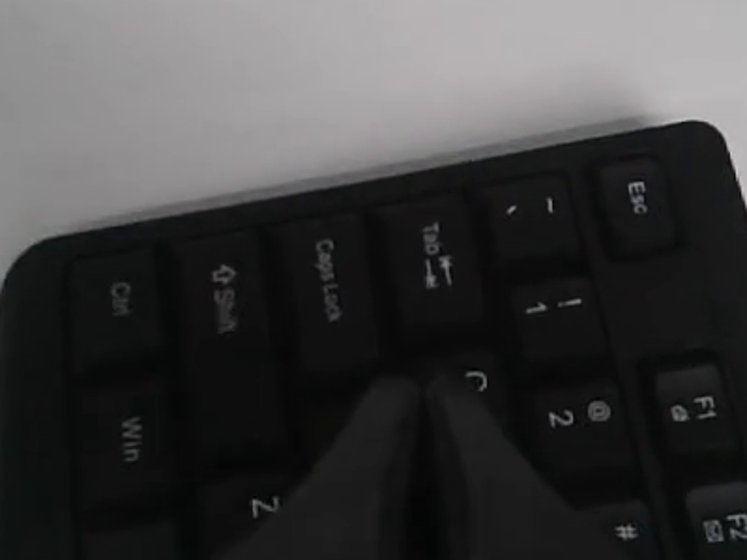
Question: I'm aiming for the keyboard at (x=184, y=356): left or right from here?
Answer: Left, as far as I can tell.

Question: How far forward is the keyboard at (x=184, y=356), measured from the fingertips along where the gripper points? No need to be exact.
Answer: 4cm.

